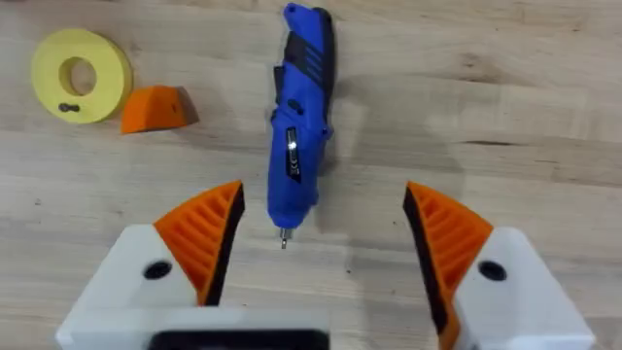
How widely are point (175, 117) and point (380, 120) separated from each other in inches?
7.80

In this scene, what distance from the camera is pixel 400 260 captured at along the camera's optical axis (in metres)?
0.381

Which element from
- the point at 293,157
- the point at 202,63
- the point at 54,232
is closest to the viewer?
the point at 293,157

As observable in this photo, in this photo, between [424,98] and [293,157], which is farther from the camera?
[424,98]

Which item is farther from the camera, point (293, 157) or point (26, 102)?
point (26, 102)

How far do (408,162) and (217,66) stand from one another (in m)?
0.215

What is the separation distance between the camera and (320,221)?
0.375m

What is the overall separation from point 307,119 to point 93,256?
27.9cm

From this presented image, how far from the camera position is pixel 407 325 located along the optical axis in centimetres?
39.4

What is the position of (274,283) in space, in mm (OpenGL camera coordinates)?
(-44, -124, -387)

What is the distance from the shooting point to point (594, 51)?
13.60 inches

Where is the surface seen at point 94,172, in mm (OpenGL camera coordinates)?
(-229, -3, -368)

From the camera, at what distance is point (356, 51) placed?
347 millimetres

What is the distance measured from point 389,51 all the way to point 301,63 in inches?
3.66

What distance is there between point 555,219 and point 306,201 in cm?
26.5

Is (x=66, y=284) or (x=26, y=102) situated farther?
(x=66, y=284)

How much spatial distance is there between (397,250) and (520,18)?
0.849 ft

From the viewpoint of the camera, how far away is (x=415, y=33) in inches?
13.54

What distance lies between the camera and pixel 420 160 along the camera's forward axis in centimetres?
36.4

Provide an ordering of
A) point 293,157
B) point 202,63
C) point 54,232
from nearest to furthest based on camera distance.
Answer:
point 293,157
point 202,63
point 54,232

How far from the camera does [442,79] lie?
351mm

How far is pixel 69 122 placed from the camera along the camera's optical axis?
36.0cm

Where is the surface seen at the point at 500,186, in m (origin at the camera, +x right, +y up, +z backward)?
(0.191, -0.017, -0.368)
